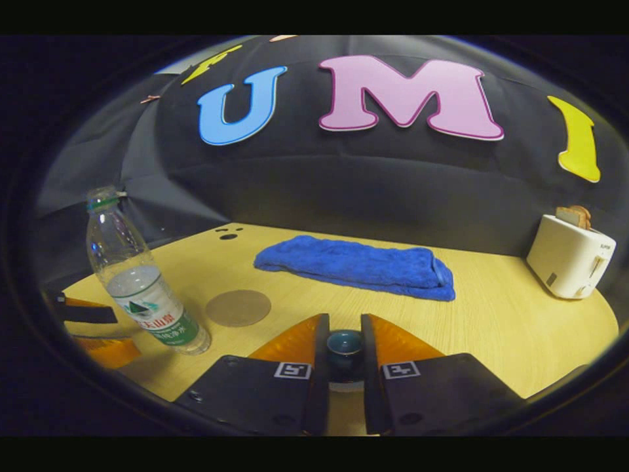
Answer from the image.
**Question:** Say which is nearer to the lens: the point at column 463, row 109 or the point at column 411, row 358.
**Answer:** The point at column 411, row 358.

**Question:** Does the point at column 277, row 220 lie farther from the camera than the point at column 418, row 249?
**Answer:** Yep.

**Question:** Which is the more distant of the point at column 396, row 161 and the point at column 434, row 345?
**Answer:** The point at column 396, row 161.

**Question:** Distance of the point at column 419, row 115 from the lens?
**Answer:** 30.2 centimeters.

